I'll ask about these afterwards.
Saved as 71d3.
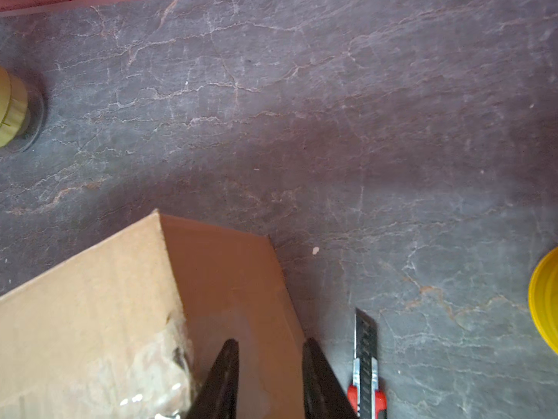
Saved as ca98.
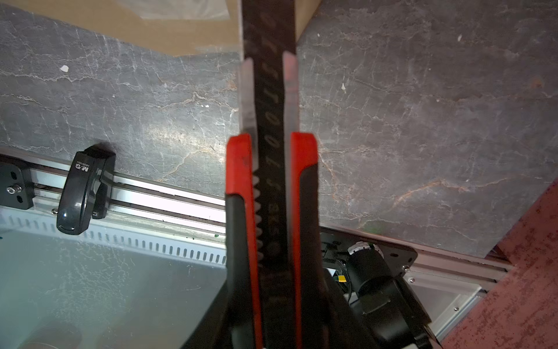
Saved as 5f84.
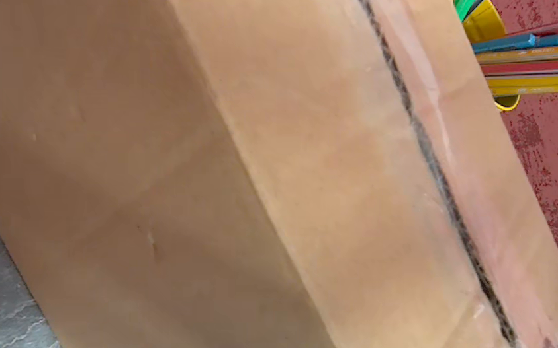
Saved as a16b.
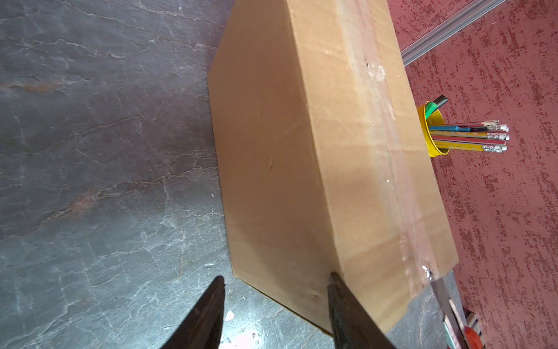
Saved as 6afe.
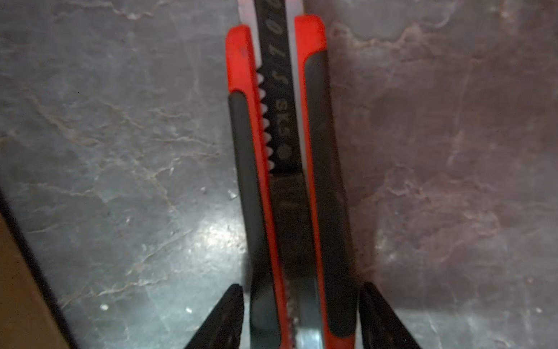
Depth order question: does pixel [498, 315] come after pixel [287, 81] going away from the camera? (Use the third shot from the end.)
yes
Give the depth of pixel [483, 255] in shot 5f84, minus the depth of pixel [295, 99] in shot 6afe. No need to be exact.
0.06 meters
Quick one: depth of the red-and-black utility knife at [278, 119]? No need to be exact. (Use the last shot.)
0.07 meters
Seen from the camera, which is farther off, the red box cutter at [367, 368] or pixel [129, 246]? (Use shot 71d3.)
the red box cutter at [367, 368]
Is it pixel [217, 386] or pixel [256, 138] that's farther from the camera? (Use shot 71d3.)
pixel [256, 138]
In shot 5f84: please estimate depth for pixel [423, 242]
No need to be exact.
0.11 meters
